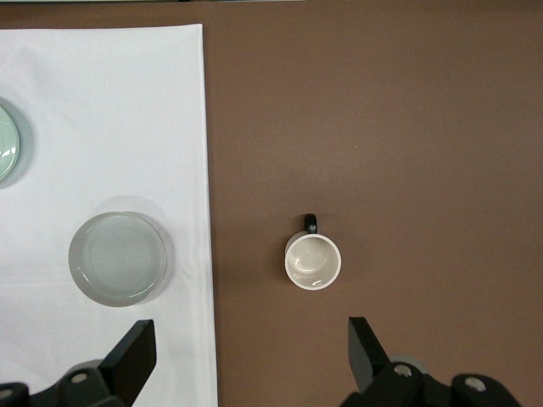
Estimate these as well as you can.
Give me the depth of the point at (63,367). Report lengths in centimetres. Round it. Roughly 65 centimeters.
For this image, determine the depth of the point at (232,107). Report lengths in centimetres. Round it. Roughly 62 centimeters.
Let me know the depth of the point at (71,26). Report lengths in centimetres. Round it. Roughly 61 centimeters.
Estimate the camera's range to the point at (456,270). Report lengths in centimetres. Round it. Roughly 64 centimeters.
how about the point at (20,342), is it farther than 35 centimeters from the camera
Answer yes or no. Yes.
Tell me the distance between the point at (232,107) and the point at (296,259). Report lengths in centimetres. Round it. Roughly 31 centimeters.
